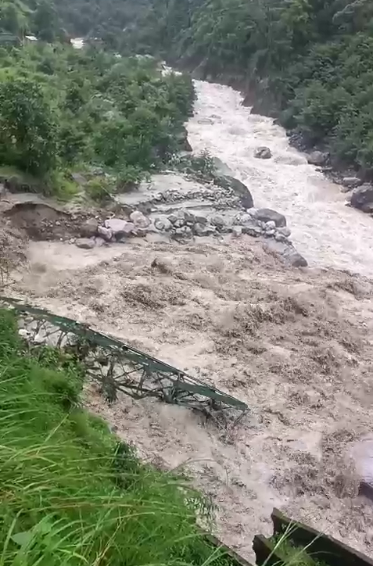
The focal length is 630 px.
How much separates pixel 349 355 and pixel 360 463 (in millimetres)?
2273

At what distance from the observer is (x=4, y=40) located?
22.9 m

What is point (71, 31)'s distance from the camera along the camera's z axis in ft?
133

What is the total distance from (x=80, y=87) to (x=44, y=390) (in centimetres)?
1544

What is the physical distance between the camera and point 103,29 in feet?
129

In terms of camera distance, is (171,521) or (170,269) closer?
(171,521)

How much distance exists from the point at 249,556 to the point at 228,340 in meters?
3.57

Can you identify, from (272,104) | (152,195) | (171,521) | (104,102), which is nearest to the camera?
(171,521)

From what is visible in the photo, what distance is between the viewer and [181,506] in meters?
2.96

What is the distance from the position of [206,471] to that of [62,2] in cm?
4199

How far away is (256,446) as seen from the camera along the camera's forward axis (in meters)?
6.61

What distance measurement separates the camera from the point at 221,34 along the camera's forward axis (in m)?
29.1

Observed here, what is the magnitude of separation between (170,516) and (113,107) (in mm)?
15404

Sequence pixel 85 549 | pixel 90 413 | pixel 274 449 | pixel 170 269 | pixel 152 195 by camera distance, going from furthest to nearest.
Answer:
pixel 152 195 > pixel 170 269 > pixel 274 449 > pixel 90 413 > pixel 85 549

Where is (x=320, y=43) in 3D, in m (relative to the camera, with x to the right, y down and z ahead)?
(5.19, -9.25, 24.14)

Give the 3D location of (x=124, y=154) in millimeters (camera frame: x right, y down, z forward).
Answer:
(-1399, -2913, 14164)

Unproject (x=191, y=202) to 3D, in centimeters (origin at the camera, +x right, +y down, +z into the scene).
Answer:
(10, -168, 1298)

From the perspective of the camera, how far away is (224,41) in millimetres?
28531

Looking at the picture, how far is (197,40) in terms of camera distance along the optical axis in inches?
1249

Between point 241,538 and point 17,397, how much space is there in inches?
129

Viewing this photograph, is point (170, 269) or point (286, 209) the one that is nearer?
point (170, 269)

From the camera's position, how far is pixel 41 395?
375cm

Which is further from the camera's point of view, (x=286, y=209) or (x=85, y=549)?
(x=286, y=209)
